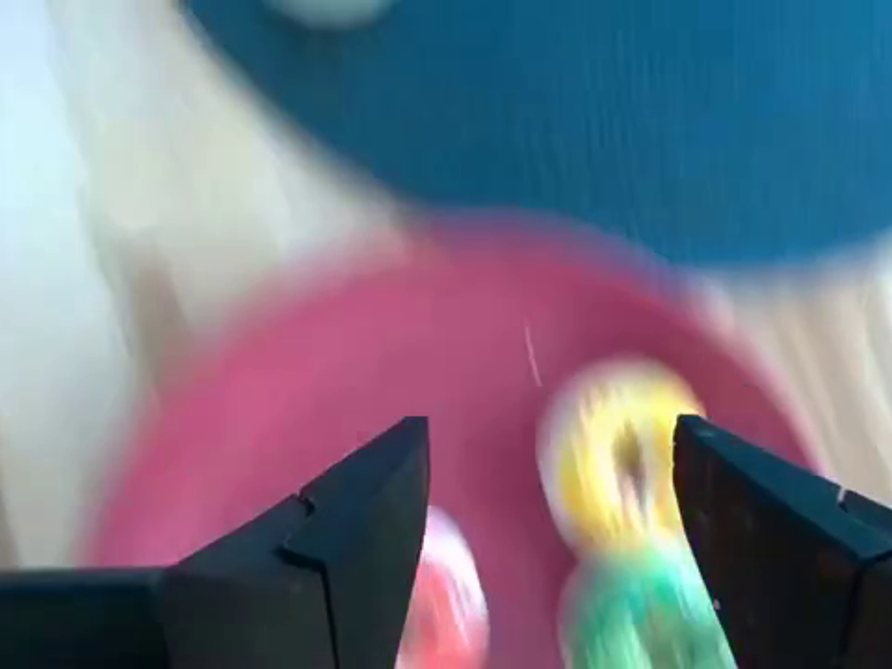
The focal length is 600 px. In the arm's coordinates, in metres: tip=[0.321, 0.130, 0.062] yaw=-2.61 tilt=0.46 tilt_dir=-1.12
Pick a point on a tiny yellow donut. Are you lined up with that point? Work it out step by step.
Tiny yellow donut: at (619, 456)
Where the gripper would land: (522, 424)
Gap right in the picture ≈ 0.023 m
Gap up in the picture ≈ -0.008 m
Picture right, in the arm's axes = (cos(yaw), sin(yaw)) = (cos(-2.61), sin(-2.61)) = (-0.862, -0.507)
Picture up, in the arm's axes = (-sin(yaw), cos(yaw)) = (0.507, -0.862)
Move = gap right × picture right + gap up × picture up = 0.023 × (-0.862, -0.507) + (-0.008) × (0.507, -0.862) = (-0.024, -0.005) m
New position = tip + move = (0.321, 0.130) + (-0.024, -0.005) = (0.297, 0.125) m
Distance to move = √((-0.024)² + (-0.005)²) = 0.025 m
Lined up (within 0.02 m)? 0.025 ≥ 0.02, so no
